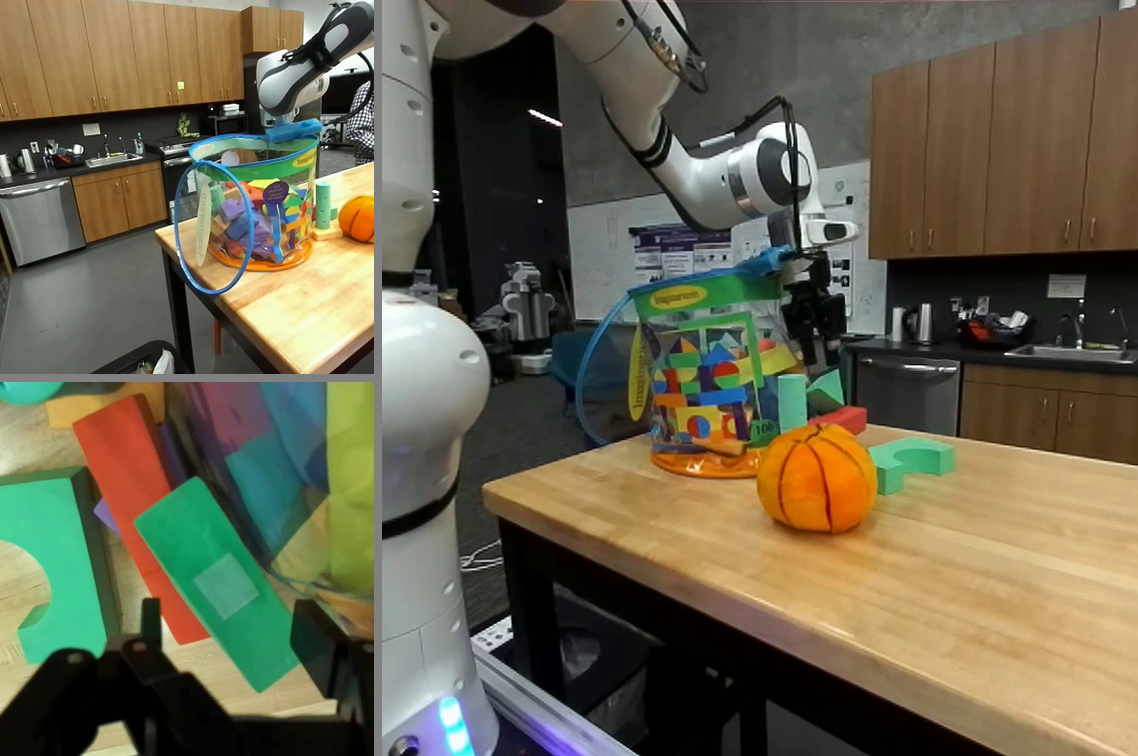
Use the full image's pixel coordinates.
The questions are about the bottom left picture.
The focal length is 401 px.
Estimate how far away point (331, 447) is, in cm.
12.6
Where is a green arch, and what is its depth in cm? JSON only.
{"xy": [59, 562], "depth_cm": 29.4}
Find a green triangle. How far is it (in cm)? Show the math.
Location: (190, 530)
Opposite edges: (164, 498), (283, 675)
Size in pixels = sqrt((283 - 164)^2 + (675 - 498)^2) = 213 px
Physical size ≈ 10.1 cm
Depth = focal length * physical size / size in pixels = 401 * 10.1 / 213 = 19.0 cm
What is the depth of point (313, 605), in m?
0.157
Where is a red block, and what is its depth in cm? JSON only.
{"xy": [130, 485], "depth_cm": 21.9}
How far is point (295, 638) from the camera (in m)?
0.170
